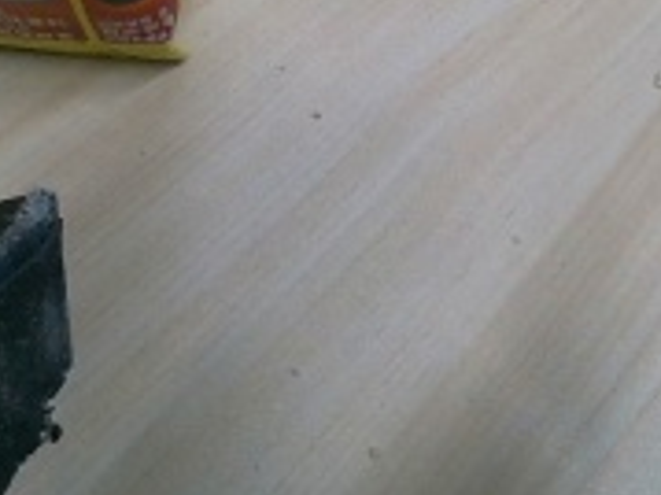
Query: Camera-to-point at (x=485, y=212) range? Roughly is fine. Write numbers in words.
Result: one hundred forty-five millimetres
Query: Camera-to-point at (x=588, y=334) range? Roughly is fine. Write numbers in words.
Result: one hundred thirty-seven millimetres
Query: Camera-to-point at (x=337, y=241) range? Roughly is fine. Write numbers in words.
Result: one hundred thirty-nine millimetres
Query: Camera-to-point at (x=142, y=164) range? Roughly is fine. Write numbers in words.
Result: one hundred forty-two millimetres
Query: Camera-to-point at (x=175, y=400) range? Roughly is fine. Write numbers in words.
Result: one hundred twenty-four millimetres
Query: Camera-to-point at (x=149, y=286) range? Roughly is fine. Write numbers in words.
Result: one hundred thirty-two millimetres
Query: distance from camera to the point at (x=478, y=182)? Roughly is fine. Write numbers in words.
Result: one hundred forty-eight millimetres
